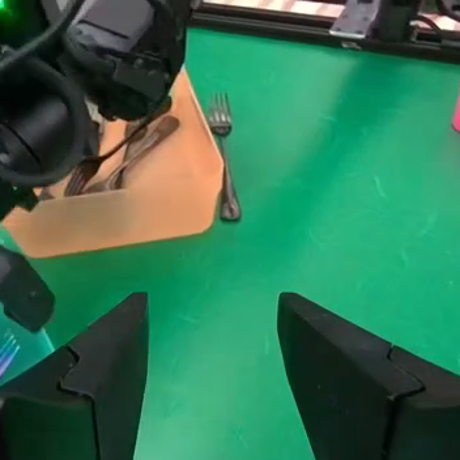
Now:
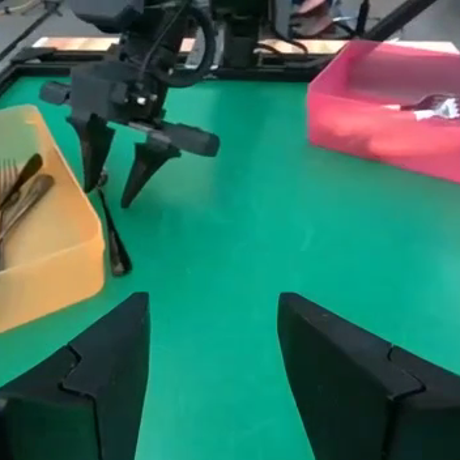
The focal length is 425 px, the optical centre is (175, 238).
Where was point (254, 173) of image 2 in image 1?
[383, 149]
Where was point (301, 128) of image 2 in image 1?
[446, 112]
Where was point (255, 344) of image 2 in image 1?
[349, 313]
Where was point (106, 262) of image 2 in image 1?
[217, 205]
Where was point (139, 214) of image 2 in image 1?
[255, 169]
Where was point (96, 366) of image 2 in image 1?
on the gripper
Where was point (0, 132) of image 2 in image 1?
hidden
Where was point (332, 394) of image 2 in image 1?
on the gripper
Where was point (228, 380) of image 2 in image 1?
hidden
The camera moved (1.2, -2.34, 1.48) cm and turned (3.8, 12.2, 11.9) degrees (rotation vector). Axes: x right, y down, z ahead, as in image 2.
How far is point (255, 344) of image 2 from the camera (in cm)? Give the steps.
Match in image 1: (349, 313)
Lens distortion: small
With the camera's turn undone = (349, 313) rotated by (-3.8, -12.2, -11.9) degrees = (266, 310)
Parallax in y = 310 − 344 = -34 px
Pixels from centre = 310 − 238 = 72 px
Depth = (focal length × move down − pixels from centre × move ahead) / parallax = (425 × (-2.34) − 72 × 1.48) / (-34) = (-994.5 − 106.56) / (-34) = -1101.06 / (-34) = 32.4 cm
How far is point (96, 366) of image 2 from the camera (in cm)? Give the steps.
Match in image 1: it moves with the camera, so can't triangulate
Depth ≈ 6.7 cm
